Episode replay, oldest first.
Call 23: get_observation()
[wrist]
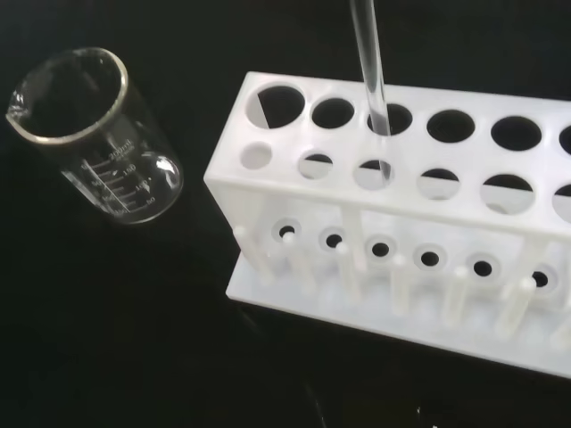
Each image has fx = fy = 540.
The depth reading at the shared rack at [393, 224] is 33 cm.
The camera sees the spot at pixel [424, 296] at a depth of 30 cm.
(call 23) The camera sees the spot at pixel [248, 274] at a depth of 33 cm.
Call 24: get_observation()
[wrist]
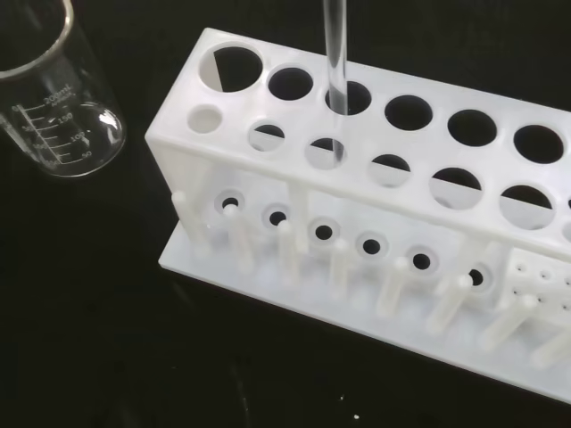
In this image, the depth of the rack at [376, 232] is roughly 31 cm.
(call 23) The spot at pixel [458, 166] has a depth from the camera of 24 cm.
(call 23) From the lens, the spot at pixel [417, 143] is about 25 cm away.
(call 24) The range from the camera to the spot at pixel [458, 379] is 28 cm.
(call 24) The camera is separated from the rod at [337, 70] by 22 cm.
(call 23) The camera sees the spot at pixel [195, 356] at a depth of 31 cm.
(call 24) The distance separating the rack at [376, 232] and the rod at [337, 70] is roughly 12 cm.
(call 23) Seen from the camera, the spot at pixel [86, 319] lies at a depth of 34 cm.
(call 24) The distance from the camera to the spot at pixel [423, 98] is 25 cm.
